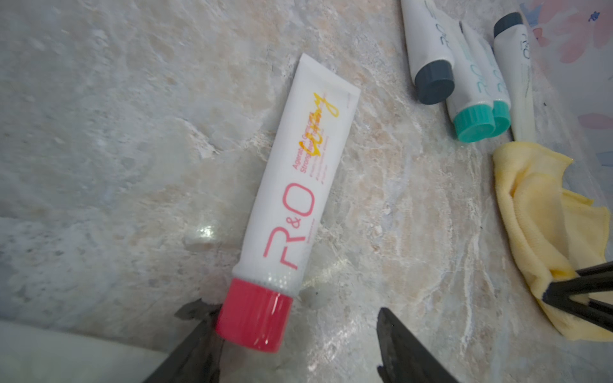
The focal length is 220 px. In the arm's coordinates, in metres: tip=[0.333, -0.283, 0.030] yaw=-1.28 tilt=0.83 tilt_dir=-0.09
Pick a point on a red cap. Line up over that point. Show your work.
Red cap: at (254, 314)
Where the gripper would land: (290, 306)
Gap right in the image: about -0.023 m
Gap up in the image: about 0.003 m
Image right, in the arm's axes = (cos(yaw), sin(yaw)) = (cos(-1.28), sin(-1.28)) = (0.287, -0.958)
Image up, in the arm's axes = (-sin(yaw), cos(yaw)) = (0.958, 0.287)
Move = gap right * image right + gap up * image up = -0.023 * (0.287, -0.958) + 0.003 * (0.958, 0.287) = (-0.004, 0.023) m
Target = tip + move = (0.333, -0.283) + (-0.004, 0.023) = (0.329, -0.260) m
Distance to move = sqrt((-0.004)^2 + 0.023^2) = 0.023 m
Lined up already (within 0.02 m)? 0.023 >= 0.02, so no
